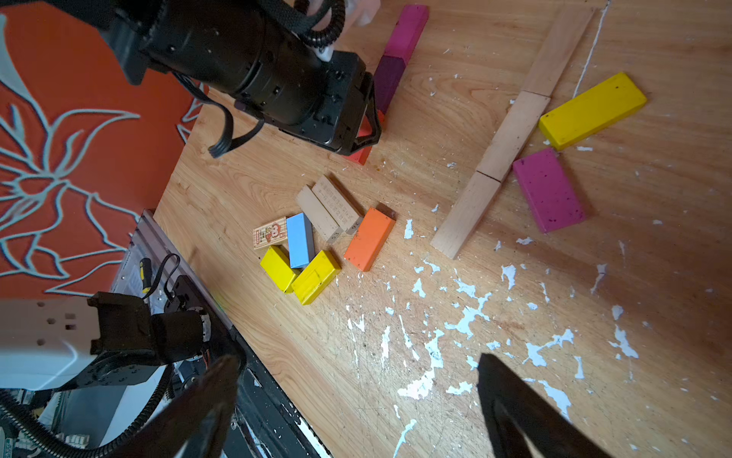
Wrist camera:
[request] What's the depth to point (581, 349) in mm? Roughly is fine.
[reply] About 191 mm.
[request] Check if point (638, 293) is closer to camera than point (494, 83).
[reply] Yes.
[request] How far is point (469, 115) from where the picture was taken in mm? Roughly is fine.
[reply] 258 mm, roughly.
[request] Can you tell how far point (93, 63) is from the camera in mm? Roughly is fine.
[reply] 395 mm.
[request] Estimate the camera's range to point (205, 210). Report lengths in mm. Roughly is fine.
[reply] About 436 mm.
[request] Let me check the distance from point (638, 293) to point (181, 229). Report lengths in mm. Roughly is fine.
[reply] That's roughly 586 mm.
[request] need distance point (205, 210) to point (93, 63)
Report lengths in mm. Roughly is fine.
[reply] Close to 262 mm.
